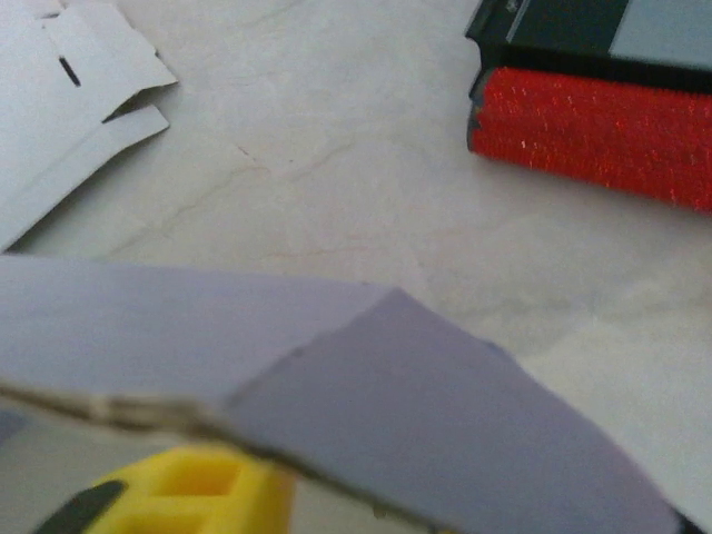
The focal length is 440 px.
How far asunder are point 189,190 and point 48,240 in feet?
0.357

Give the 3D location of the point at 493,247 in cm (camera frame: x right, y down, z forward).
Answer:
(6.5, -1.0, 20.0)

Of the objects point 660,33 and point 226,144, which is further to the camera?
point 226,144

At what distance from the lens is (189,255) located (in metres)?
0.249

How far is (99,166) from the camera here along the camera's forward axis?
0.911 feet

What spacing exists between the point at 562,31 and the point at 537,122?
4.1 centimetres

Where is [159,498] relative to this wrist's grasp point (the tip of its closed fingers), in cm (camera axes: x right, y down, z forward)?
(-2.8, -0.3, -3.3)

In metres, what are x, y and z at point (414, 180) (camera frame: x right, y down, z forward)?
(0.032, -0.045, 0.223)

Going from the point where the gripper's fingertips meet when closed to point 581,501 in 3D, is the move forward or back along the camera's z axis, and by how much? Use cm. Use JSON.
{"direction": "back", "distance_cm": 3.5}

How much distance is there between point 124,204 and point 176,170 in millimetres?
41

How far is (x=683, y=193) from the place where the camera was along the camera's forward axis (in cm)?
16.4

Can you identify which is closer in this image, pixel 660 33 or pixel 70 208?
pixel 660 33

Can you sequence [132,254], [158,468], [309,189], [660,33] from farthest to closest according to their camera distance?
[132,254], [309,189], [660,33], [158,468]

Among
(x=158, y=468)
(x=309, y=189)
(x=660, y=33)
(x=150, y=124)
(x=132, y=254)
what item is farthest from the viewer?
(x=150, y=124)

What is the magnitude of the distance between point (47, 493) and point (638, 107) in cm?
32.5

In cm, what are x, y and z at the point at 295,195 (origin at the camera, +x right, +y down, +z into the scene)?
(-3.1, -4.1, 24.2)

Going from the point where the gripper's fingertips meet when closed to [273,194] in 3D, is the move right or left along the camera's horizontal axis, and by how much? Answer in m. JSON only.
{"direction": "left", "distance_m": 0.045}

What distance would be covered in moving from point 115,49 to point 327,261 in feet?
0.798

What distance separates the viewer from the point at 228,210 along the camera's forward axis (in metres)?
0.252

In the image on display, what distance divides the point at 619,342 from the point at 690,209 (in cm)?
6.5

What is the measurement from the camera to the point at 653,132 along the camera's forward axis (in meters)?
0.161

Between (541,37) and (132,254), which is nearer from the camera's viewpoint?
(541,37)

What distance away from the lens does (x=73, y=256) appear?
0.906ft

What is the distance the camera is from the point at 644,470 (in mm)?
157

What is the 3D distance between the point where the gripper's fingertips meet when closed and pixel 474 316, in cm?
11.3

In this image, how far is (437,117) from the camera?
0.232m

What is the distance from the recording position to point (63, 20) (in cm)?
34.1
